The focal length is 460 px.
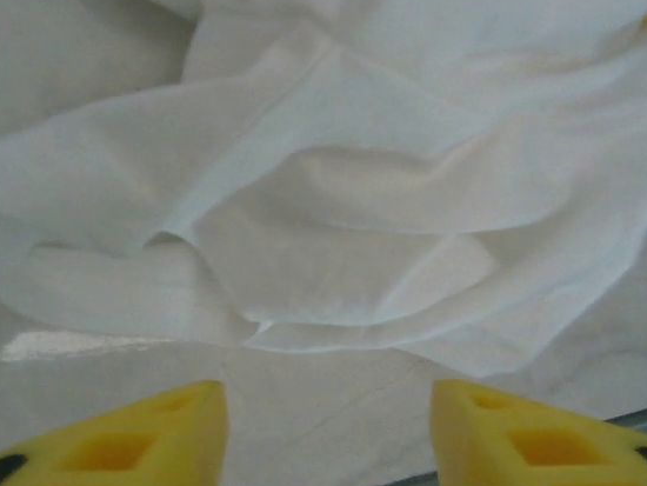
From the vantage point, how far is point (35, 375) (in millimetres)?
151

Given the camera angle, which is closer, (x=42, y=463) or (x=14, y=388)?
(x=42, y=463)

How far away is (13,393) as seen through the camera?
0.149 meters

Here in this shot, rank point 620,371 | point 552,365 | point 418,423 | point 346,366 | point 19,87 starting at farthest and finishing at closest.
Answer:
point 620,371 → point 552,365 → point 418,423 → point 346,366 → point 19,87

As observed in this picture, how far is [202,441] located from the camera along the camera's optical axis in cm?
8.0

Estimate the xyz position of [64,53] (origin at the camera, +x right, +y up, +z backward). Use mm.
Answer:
(-77, 56, -133)

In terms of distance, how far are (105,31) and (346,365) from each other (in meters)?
0.152

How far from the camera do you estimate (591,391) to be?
27.2 centimetres

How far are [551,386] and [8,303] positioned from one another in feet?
0.848

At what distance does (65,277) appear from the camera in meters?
0.147

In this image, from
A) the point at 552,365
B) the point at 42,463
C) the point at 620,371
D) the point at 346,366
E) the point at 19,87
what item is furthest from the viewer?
the point at 620,371

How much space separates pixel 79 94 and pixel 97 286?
0.199 feet

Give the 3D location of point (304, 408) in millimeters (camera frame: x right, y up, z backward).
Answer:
(-8, -69, -195)

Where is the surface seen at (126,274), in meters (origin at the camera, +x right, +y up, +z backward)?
(-0.066, -0.011, -0.154)

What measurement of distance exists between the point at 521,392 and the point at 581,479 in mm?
208

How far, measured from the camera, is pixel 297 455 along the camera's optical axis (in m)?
0.198

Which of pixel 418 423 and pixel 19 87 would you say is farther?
pixel 418 423

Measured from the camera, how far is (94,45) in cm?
13.6

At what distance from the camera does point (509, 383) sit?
9.54 inches

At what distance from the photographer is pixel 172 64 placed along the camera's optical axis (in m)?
0.145

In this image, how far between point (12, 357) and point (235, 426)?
83mm

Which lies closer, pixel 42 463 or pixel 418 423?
pixel 42 463
